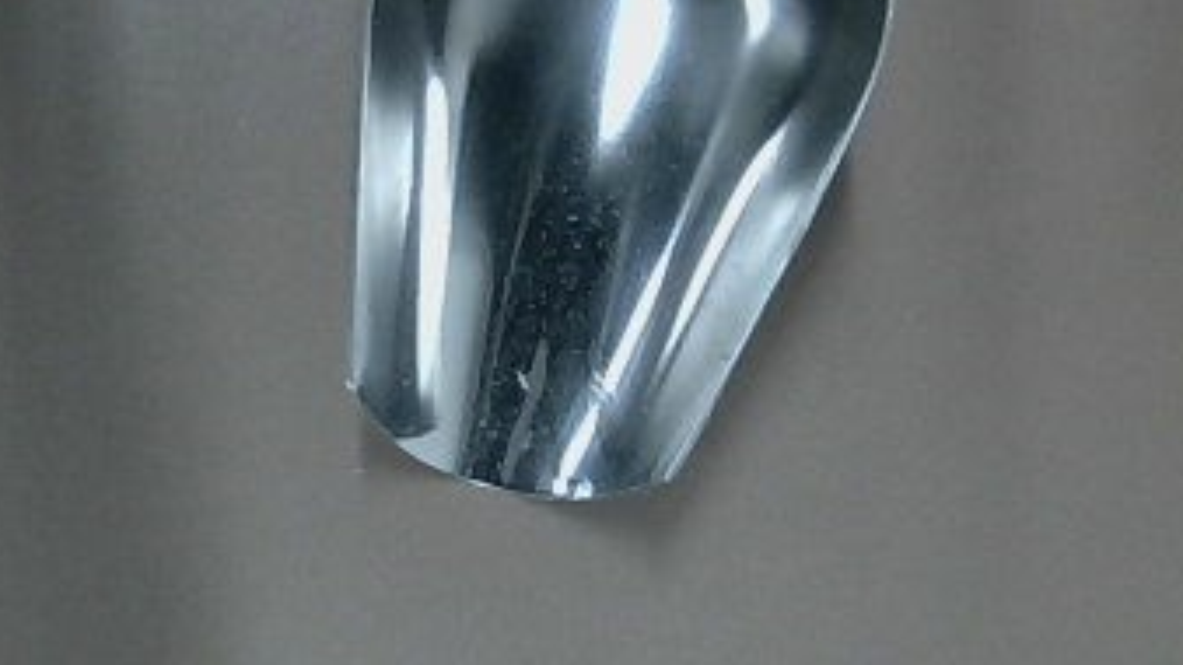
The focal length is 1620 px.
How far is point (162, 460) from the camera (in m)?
0.341
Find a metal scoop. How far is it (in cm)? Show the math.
Pixel: (628, 19)
Edge pixels: (371, 31), (858, 113)
Span in the image = √((858 - 371)² + (113 - 31)²) = 494 px
True span ≈ 9.3 cm
Distance from the camera = focal length × true span / span in the image = 1620 × 9.3 / 494 = 30.5 cm
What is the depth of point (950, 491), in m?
0.339
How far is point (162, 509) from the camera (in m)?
0.341
